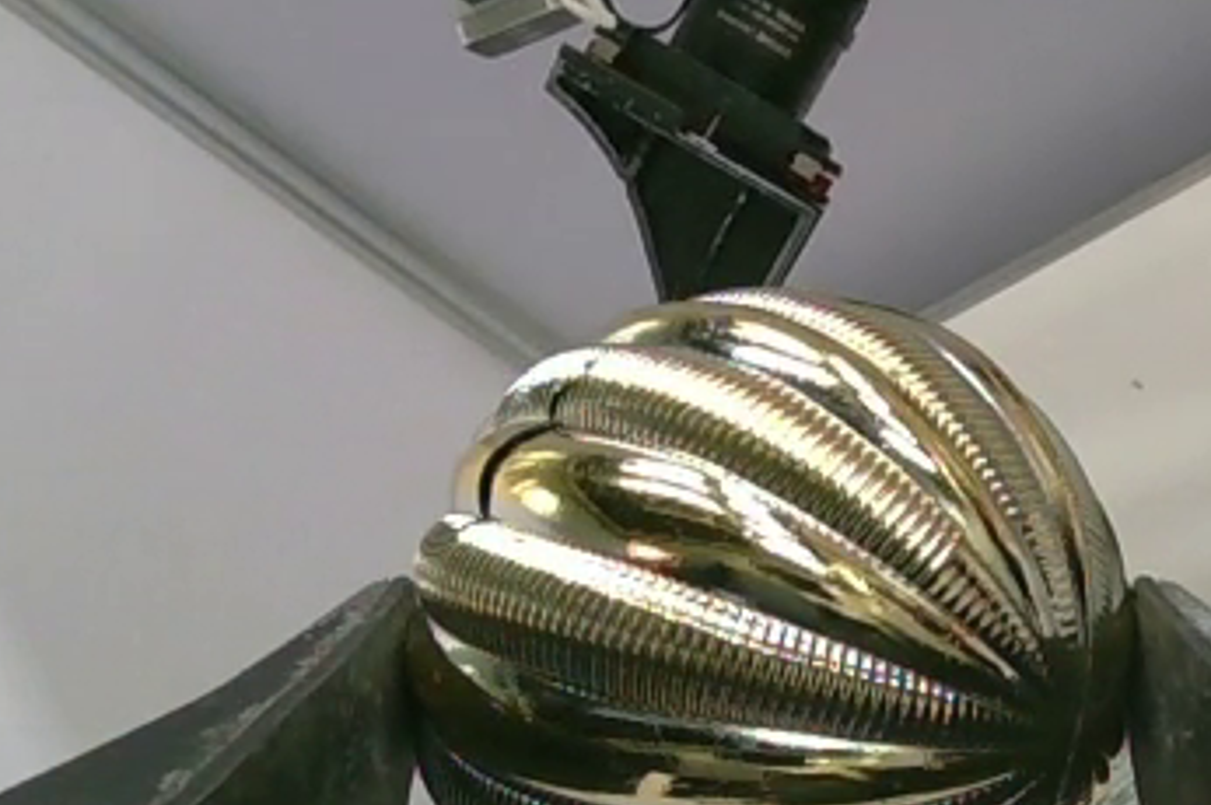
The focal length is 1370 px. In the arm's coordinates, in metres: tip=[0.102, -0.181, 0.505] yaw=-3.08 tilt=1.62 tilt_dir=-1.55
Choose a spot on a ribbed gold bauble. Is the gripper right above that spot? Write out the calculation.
Ribbed gold bauble: at (768, 656)
Where the gripper would land: (778, 617)
Offset right in the image ≈ 0.014 m
Offset up in the image ≈ -0.020 m
Image right, in the arm's axes = (cos(yaw), sin(yaw)) = (cos(-3.08), sin(-3.08)) = (-0.998, -0.062)
Image up, in the arm's axes = (-sin(yaw), cos(yaw)) = (0.062, -0.998)
Move = offset right * image right + offset up * image up = 0.014 * (-0.998, -0.062) + (-0.020) * (0.062, -0.998) = (-0.015, 0.019) m
New position = tip + move = (0.102, -0.181) + (-0.015, 0.019) = (0.087, -0.162) m
Length of the move = sqrt((-0.015)^2 + 0.019^2) = 0.024 m
Lined up (within 0.02 m)? 0.024 >= 0.02, so no
